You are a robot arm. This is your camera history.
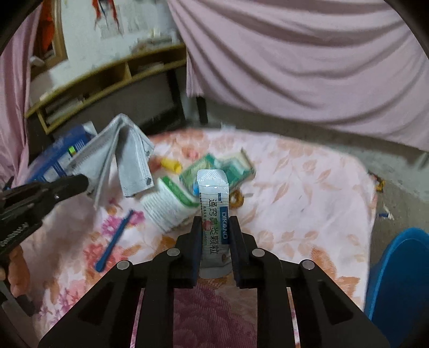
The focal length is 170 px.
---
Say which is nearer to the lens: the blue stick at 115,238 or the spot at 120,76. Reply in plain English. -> It looks like the blue stick at 115,238 is nearer.
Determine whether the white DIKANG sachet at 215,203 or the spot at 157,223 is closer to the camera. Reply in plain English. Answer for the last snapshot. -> Going with the white DIKANG sachet at 215,203.
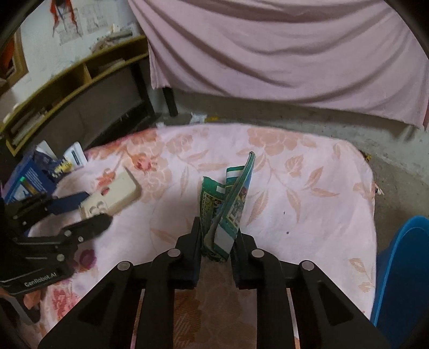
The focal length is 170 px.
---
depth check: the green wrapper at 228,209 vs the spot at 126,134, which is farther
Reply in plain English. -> The spot at 126,134, it's more distant.
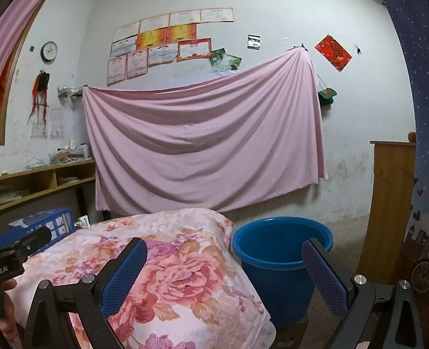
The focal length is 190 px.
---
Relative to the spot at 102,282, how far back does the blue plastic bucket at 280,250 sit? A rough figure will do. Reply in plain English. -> The blue plastic bucket at 280,250 is 19 inches farther back.
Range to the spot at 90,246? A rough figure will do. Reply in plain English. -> It's 13 inches away.
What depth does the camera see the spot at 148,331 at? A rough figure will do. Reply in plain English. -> About 5 inches from the camera.
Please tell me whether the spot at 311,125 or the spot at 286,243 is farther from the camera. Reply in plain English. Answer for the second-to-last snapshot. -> That would be the spot at 311,125.
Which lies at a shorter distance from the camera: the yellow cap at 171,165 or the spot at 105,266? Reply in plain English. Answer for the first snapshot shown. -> The spot at 105,266 is closer to the camera.
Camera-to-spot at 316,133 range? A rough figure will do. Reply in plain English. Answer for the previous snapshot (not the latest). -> Roughly 34 inches from the viewpoint.
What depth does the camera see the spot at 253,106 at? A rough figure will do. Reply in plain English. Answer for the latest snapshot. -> Around 49 inches.
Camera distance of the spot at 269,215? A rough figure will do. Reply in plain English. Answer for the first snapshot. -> Around 6 inches.
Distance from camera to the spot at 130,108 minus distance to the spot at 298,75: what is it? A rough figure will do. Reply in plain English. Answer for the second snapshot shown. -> About 22 inches further away.
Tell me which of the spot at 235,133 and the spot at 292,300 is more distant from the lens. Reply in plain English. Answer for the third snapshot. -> The spot at 235,133 is further away.
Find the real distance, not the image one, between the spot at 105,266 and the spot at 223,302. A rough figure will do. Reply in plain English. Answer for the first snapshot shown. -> roughly 4 inches
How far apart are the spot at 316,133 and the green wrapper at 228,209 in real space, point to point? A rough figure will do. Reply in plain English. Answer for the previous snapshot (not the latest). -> Roughly 41 inches.
